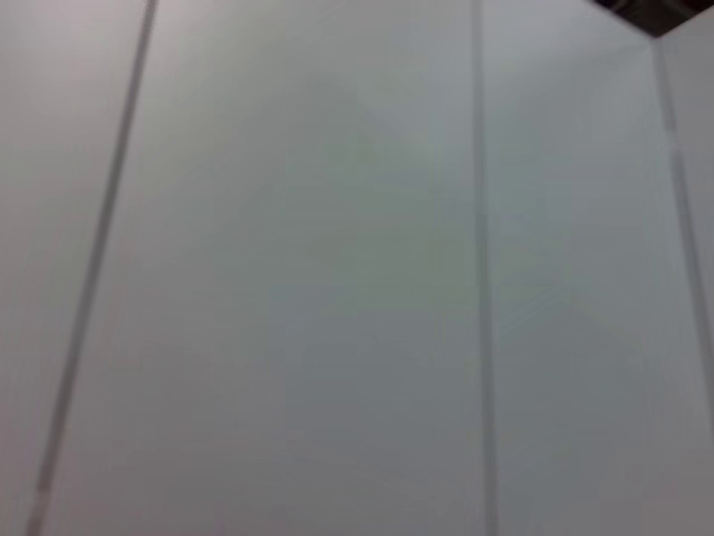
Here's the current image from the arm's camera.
Operator: Is the camera more than 1 m away from the spot at pixel <642, 354>?
Robot: no
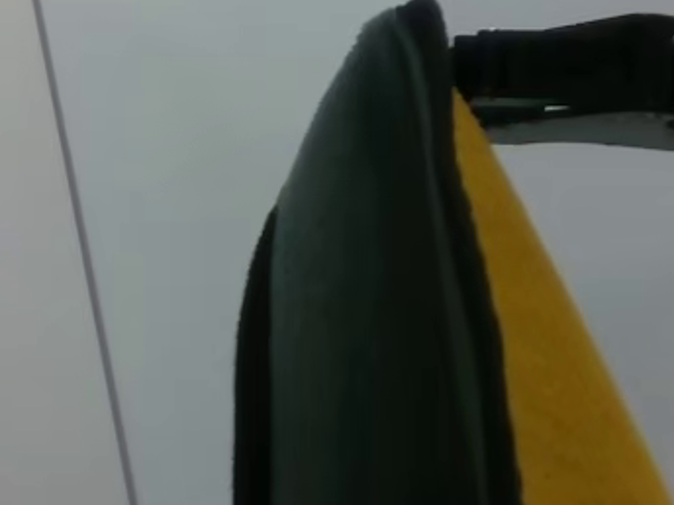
Operator: Is the camera more than 0.3 m away from the spot at pixel <104, 235>?
Robot: yes
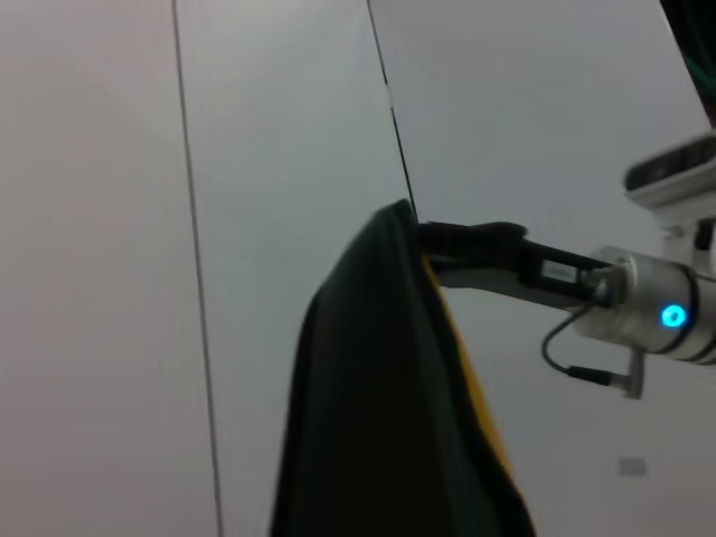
Operator: Is the camera more than 1 m away from the spot at pixel <243, 250>?
Robot: no
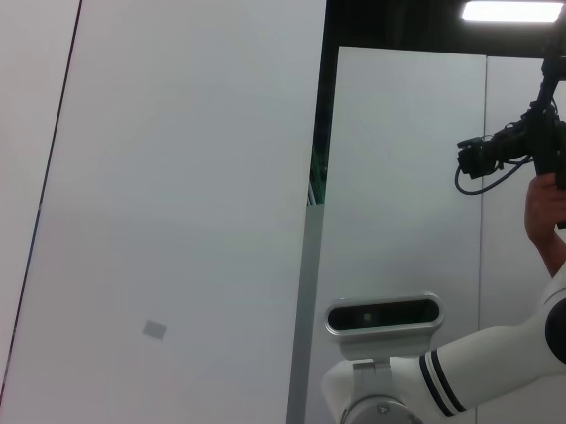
Operator: Is the camera more than 0.6 m away from the spot at pixel <541, 420>?
Robot: yes
